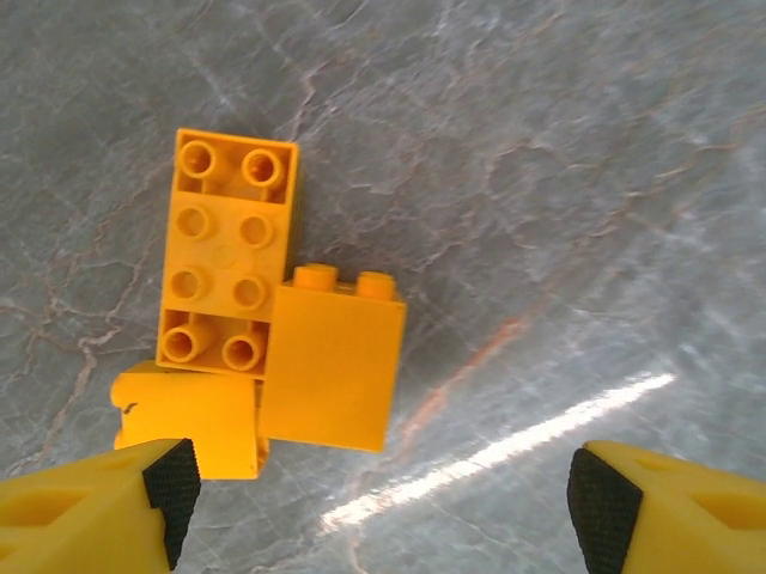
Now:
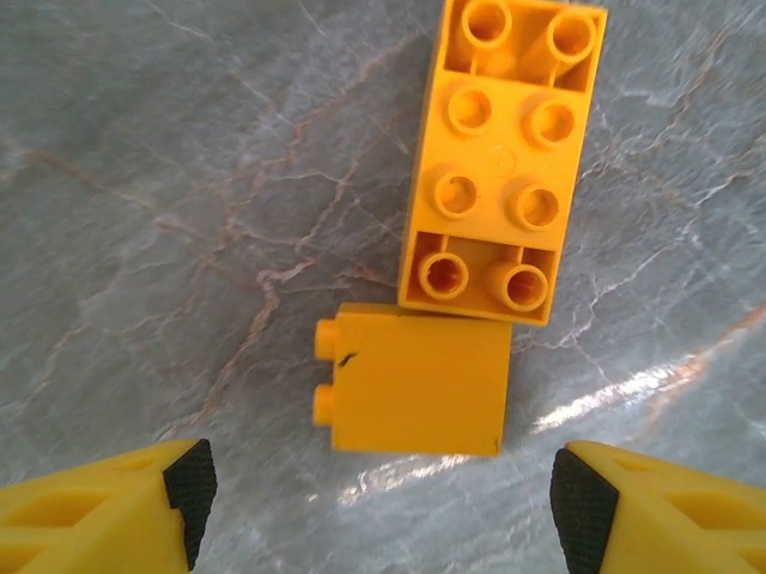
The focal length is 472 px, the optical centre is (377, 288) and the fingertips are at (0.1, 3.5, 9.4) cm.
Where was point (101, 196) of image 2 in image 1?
out of view
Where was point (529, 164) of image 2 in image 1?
[245, 258]
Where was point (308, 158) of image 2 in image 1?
[109, 250]
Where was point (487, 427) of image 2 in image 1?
[242, 457]
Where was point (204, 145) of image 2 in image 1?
[27, 244]
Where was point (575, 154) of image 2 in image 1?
[280, 250]
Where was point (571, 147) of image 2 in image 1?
[277, 245]
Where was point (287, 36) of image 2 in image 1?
[85, 158]
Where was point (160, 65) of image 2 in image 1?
out of view
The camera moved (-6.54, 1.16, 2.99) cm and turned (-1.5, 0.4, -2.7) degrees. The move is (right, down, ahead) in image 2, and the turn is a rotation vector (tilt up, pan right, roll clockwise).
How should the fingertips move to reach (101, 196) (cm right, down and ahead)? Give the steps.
Match in image 1: out of view, so can't triangulate
Depth by eye ≈ 11.2 cm
Right of the camera = (x − centre x) × depth ÷ focal length = (101 − 377) × 11.2 ÷ 472 = -6.5 cm
Down from the camera = (y − centre y) × depth ÷ focal length = (196 − 288) × 11.2 ÷ 472 = -2.2 cm
From the fingertips = (right, down, depth) − fingertips = (-6.5, -2.2, 11.2) − (0.1, 3.5, 9.4) = (-6.6, -5.7, 1.8) cm
Is that point where the fingertips would close? no
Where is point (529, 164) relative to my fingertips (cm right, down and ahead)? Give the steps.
Match in image 1: (245, 258)
Lens distortion: small
With the camera's turn undone = (245, 258) rotated by (1.5, -0.4, 2.7) degrees = (243, 239)
Parallax in x = 243 − 529 = -286 px
Pixels from centre = 243 − 377 = -134 px
Depth = (focal length × move right − pixels from centre × move ahead) ÷ parallax = (472 × (-6.54) − (-134) × 2.99) ÷ (-286) = (-3086.88 − (-400.66)) ÷ (-286) = -2686.22 ÷ (-286) = 9.4 cm
Right of the camera = (x − centre x) × depth ÷ focal length = (529 − 377) × 9.4 ÷ 472 = 3.0 cm
Down from the camera = (y − centre y) × depth ÷ focal length = (164 − 288) × 9.4 ÷ 472 = -2.5 cm
From the fingertips = (right, down, depth) − fingertips = (3.0, -2.5, 9.4) − (0.1, 3.5, 9.4) = (2.9, -6.0, 0.0) cm
Is that point where the fingertips would close? no
